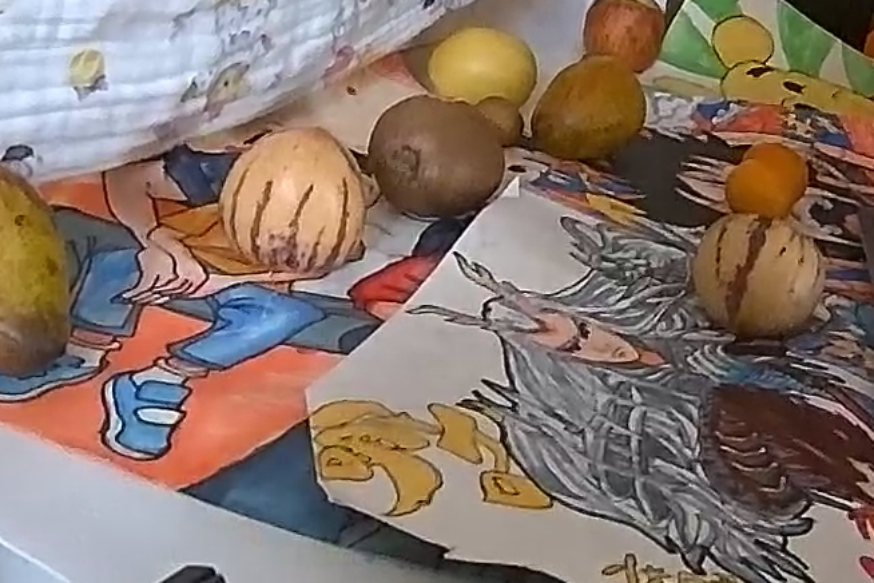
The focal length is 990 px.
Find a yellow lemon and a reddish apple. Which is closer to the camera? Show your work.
Yellow lemon: pixel (484, 67), depth: about 54.6 cm
Reddish apple: pixel (624, 27), depth: about 73.0 cm
Compare the depths: 54.6 < 73.0
Answer: yellow lemon
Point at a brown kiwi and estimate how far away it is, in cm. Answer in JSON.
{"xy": [434, 158], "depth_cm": 39.2}
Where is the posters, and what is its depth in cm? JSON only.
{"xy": [541, 425], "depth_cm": 27.2}
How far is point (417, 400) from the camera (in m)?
0.273
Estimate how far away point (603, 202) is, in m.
0.469
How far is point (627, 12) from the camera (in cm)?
72.8
